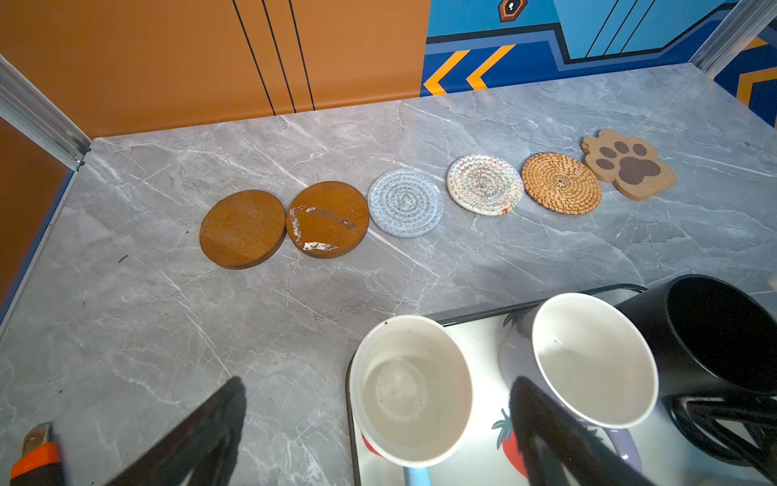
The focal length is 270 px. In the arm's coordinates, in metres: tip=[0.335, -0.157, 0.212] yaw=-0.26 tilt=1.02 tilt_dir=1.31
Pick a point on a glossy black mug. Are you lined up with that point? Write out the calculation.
Glossy black mug: pixel (692, 321)
Where the gripper would land if lowered straight down: (375, 411)
Gap right in the image ~ 0.282 m
Gap up in the image ~ 0.061 m
Image right, in the arm's axes = (cos(yaw), sin(yaw)) = (cos(-0.26), sin(-0.26)) = (0.966, -0.257)
Image up, in the arm's axes = (-sin(yaw), cos(yaw)) = (0.257, 0.966)
Move = gap right * image right + gap up * image up = 0.282 * (0.966, -0.257) + 0.061 * (0.257, 0.966) = (0.288, -0.014) m
Goal = tip + move = (0.335, -0.157) + (0.288, -0.014) = (0.623, -0.171) m
Distance to move = sqrt(0.288**2 + (-0.014)**2) = 0.288 m
Lined up (within 0.02 m)? 0.288 >= 0.02, so no
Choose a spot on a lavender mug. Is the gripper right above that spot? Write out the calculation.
Lavender mug: pixel (576, 346)
Where the gripper would land if lowered straight down: (375, 411)
Gap right in the image ~ 0.191 m
Gap up in the image ~ 0.048 m
Image right, in the arm's axes = (cos(yaw), sin(yaw)) = (cos(-0.26), sin(-0.26)) = (0.966, -0.257)
Image up, in the arm's axes = (-sin(yaw), cos(yaw)) = (0.257, 0.966)
Move = gap right * image right + gap up * image up = 0.191 * (0.966, -0.257) + 0.048 * (0.257, 0.966) = (0.197, -0.003) m
Goal = tip + move = (0.335, -0.157) + (0.197, -0.003) = (0.532, -0.160) m
Distance to move = sqrt(0.197**2 + (-0.003)**2) = 0.197 m
Lined up (within 0.02 m)? 0.197 >= 0.02, so no
